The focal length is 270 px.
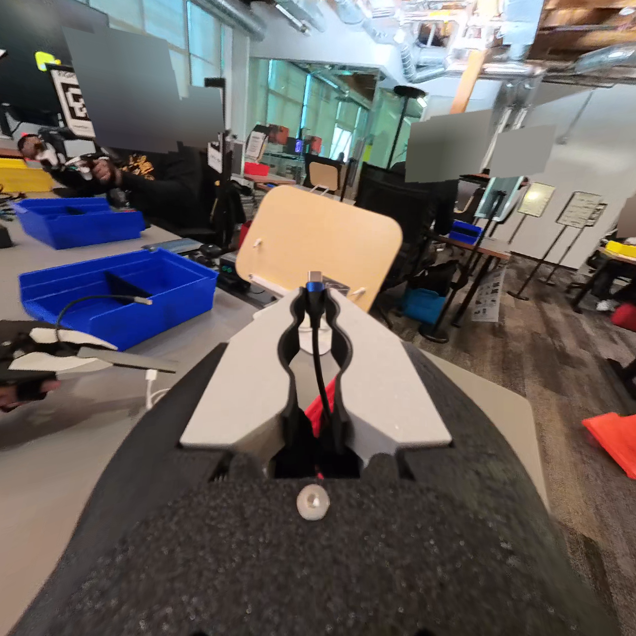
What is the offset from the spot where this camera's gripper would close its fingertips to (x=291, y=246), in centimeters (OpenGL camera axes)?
(-5.9, 14.5, -44.3)

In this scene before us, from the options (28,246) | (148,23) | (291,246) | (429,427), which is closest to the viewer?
(429,427)

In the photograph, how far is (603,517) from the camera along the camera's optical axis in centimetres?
111.5

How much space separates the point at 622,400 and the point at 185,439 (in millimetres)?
2877

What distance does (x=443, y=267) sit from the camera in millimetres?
2142

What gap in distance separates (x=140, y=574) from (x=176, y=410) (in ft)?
0.114

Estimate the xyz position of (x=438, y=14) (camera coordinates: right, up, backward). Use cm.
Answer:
(157.6, 399.0, -350.3)

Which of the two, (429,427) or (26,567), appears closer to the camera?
(429,427)

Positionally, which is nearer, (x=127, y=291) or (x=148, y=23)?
(x=127, y=291)

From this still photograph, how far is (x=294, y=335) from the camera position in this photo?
10.2cm

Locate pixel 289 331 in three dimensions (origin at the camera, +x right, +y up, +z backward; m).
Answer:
(-0.011, -0.005, -0.101)

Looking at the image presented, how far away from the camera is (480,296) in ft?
7.420

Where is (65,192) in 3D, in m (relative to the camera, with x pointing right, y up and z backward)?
(-1.204, 0.599, -1.271)

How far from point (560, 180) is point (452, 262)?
187.96 inches

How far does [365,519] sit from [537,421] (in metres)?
2.017

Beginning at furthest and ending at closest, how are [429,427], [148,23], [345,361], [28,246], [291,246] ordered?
[148,23] → [28,246] → [291,246] → [345,361] → [429,427]

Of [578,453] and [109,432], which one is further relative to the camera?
[578,453]

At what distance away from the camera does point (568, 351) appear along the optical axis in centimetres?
235.9

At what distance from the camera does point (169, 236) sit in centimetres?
109.2

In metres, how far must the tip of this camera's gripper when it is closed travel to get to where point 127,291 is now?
0.618

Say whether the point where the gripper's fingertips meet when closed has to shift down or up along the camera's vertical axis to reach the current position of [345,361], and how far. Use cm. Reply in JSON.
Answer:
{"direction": "down", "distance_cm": 3.0}

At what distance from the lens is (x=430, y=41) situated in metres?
4.296

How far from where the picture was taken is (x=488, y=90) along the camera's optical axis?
177.28 inches

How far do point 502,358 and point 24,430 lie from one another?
249.4cm

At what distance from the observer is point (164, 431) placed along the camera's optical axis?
0.066 meters

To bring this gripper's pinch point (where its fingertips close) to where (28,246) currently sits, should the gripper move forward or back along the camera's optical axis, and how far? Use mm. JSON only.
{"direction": "forward", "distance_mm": 654}

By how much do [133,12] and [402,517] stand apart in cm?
655.7
